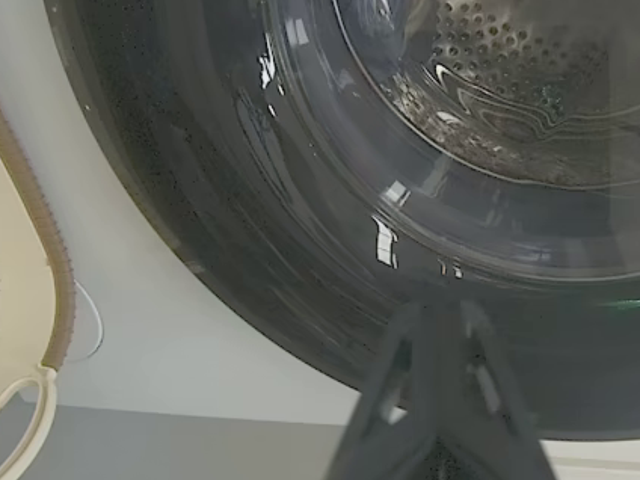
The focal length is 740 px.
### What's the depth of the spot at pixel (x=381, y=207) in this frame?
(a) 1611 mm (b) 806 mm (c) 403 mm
c

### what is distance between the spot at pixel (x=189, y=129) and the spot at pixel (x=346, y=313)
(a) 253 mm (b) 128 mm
b

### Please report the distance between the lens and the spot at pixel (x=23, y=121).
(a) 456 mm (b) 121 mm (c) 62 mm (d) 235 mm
a

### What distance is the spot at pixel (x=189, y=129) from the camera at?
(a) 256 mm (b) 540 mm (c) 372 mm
c

